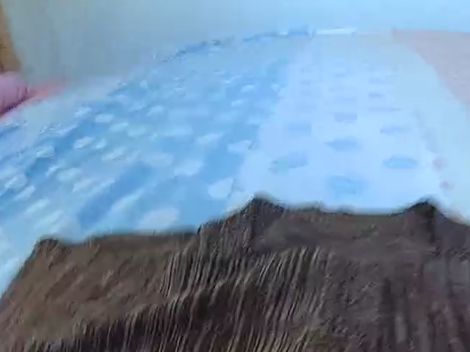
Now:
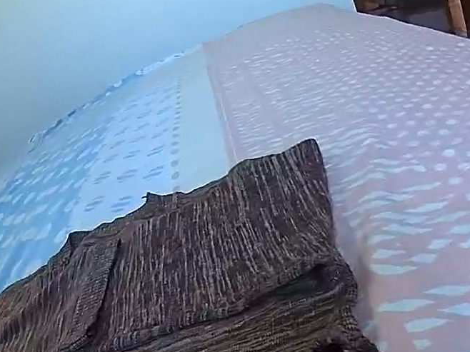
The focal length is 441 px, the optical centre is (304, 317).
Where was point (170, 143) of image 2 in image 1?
[415, 131]
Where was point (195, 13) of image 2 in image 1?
[374, 1]
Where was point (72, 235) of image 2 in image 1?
[256, 203]
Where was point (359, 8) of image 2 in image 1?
out of view
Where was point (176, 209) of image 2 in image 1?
out of view
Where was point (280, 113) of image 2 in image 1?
out of view
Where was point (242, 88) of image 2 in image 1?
out of view
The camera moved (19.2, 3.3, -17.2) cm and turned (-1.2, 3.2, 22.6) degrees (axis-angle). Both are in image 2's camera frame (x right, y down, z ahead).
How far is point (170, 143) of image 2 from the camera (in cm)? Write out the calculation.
Same point in image 1: (415, 131)
Lens distortion: too large to triangulate
Depth ≈ 55.3 cm
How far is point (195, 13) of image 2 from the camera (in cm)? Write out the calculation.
Same point in image 1: (374, 1)
Lens distortion: too large to triangulate
Depth ≈ 178.2 cm
